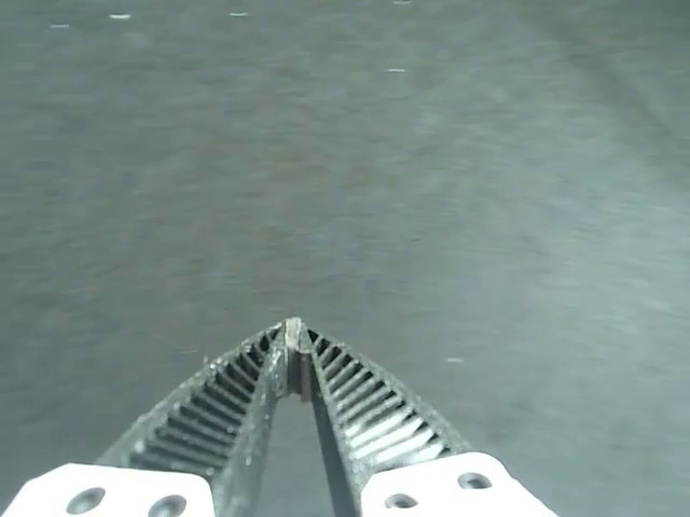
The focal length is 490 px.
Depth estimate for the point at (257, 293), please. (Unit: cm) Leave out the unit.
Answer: 16.6
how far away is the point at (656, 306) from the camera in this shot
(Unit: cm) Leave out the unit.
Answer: 16.7
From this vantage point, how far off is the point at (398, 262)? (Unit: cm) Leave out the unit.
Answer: 17.0
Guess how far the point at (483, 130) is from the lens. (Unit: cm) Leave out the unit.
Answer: 18.8
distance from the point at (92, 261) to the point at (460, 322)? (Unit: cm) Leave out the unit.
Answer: 12.7
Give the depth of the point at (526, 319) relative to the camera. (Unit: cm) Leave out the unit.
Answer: 16.5
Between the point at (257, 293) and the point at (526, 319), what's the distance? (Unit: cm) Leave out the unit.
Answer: 9.1
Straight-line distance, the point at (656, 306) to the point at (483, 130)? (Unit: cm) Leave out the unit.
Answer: 8.6
